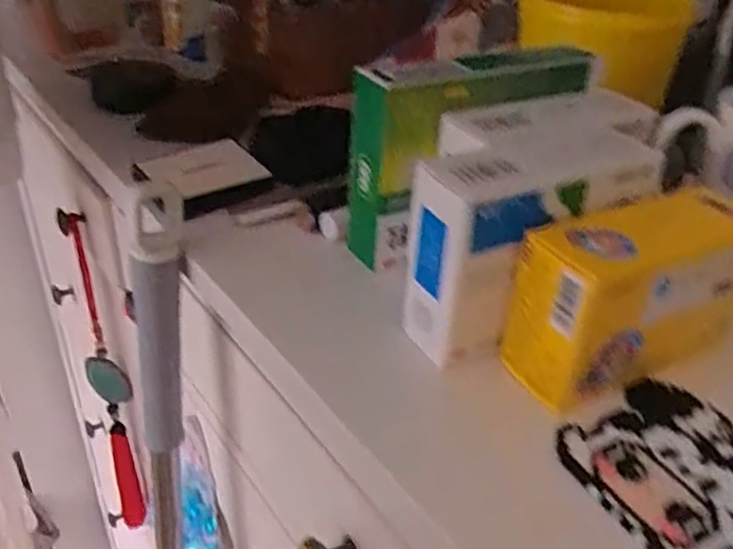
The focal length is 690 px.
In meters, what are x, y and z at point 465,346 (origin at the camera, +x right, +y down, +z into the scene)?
(0.049, 0.036, 0.345)

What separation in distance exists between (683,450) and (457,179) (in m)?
0.16

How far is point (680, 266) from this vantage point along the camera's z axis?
0.31 m

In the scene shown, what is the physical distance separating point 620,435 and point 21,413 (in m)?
1.21

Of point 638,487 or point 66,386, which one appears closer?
point 638,487

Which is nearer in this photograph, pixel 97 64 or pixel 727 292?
pixel 727 292

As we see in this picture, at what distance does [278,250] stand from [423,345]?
155 mm

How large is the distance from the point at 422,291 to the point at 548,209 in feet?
0.23

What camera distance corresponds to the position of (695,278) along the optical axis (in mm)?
316

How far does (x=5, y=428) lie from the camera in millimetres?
1297

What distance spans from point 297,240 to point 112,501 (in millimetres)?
905

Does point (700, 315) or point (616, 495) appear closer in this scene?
point (616, 495)

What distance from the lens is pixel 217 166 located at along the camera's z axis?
0.49 m

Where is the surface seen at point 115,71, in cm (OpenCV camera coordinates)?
(-26.4, -21.3, 72.3)

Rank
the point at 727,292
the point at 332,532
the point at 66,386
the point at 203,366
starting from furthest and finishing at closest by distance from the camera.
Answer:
the point at 66,386 → the point at 203,366 → the point at 332,532 → the point at 727,292

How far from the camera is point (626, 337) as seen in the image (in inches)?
12.37

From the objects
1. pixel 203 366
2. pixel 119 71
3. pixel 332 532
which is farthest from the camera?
pixel 119 71

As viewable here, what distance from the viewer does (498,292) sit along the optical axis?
1.082 ft

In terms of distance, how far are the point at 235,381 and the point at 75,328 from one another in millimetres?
609

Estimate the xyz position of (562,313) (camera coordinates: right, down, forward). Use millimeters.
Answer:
(85, 17, 299)

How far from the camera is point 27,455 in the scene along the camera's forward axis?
1332mm

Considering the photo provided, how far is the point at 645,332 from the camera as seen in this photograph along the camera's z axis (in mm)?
320

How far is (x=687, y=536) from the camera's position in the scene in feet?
0.87
